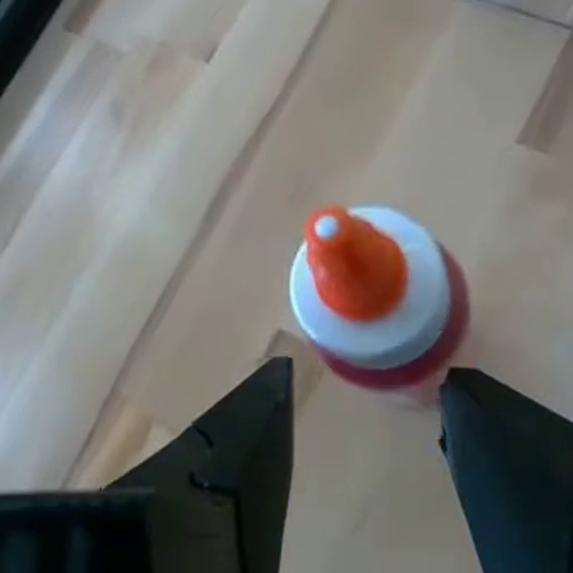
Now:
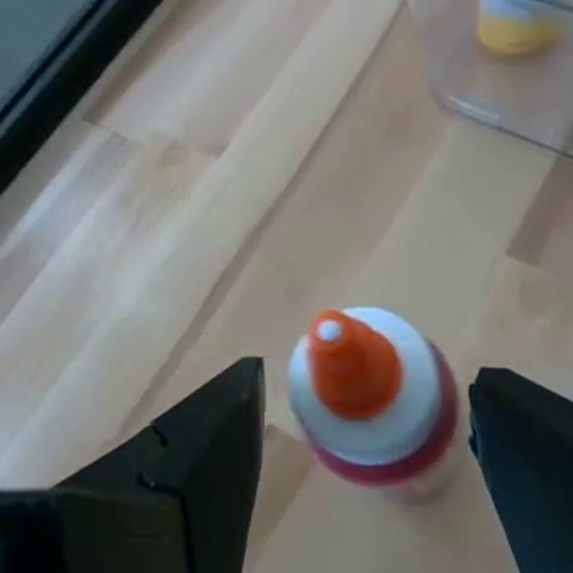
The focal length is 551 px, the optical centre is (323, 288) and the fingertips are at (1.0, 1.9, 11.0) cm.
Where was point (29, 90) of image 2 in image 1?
[0, 2]
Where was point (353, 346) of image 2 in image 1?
[355, 244]
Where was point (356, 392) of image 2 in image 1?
[360, 293]
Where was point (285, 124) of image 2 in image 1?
[278, 17]
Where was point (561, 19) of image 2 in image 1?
out of view
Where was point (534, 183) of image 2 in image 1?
[547, 64]
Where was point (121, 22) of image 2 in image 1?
out of view
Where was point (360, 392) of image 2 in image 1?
[363, 293]
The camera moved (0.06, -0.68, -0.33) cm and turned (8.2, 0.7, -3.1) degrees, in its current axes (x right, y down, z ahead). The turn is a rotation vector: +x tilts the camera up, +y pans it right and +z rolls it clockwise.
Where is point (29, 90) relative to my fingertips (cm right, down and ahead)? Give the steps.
Same point in image 1: (0, 2)
Lens distortion: small, but the point shifts too little to triangulate reliably
Depth ≈ 27.0 cm
Right of the camera ≈ -14.6 cm
Down from the camera ≈ -9.8 cm
From the fingertips = (right, down, depth) − fingertips = (-14.6, -9.8, 27.0) − (1.0, 1.9, 11.0) = (-15.6, -11.7, 16.0) cm
Would the fingertips close on that exact spot? no
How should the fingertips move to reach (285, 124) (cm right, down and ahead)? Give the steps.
Same point in image 1: (278, 17)
Lens distortion: small, but the point shifts too little to triangulate reliably
Depth ≈ 24.8 cm
Right of the camera = (x − centre x) × depth ÷ focal length = (285 − 323) × 24.8 ÷ 551 = -1.7 cm
Down from the camera = (y − centre y) × depth ÷ focal length = (124 − 288) × 24.8 ÷ 551 = -7.4 cm
From the fingertips = (right, down, depth) − fingertips = (-1.7, -7.4, 24.8) − (1.0, 1.9, 11.0) = (-2.7, -9.3, 13.8) cm
Would the fingertips close on that exact spot? no
